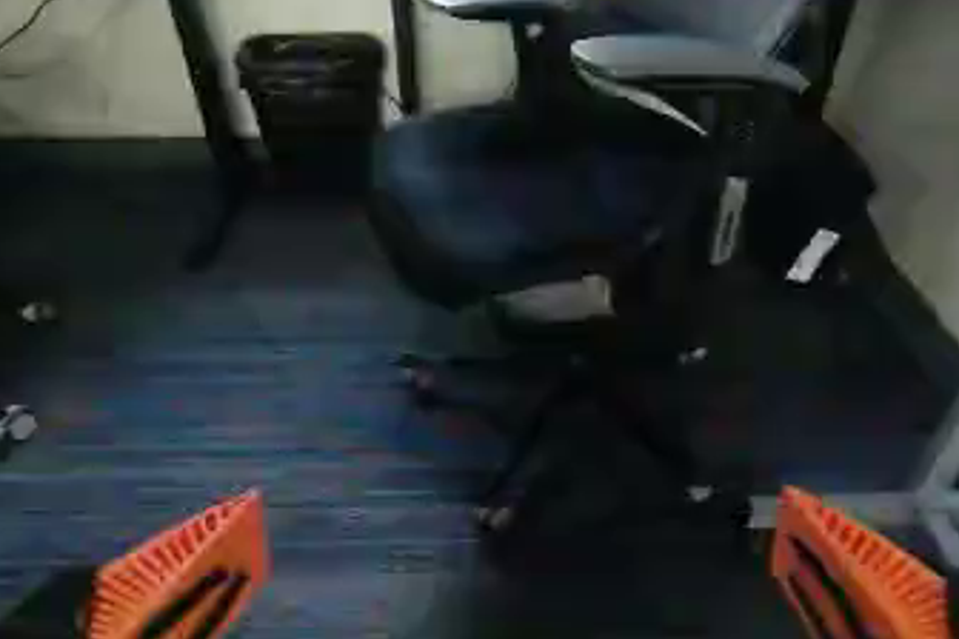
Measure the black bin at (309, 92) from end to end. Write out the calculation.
Actual size ≈ 41.6 cm
Edge pixels: (309, 35), (309, 192)
Size in pixels = 192 - 35 = 157 px
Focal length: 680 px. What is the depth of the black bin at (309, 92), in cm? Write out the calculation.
Depth = focal length × actual size / size in pixels = 680 × 41.6 / 157 = 180.2 cm
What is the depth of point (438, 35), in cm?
188.0
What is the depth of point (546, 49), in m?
1.143
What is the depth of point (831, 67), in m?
1.797
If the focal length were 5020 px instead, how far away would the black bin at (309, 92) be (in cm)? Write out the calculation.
Depth = focal length × actual size / size in pixels = 5020 × 41.6 / 157 = 1330.1 cm
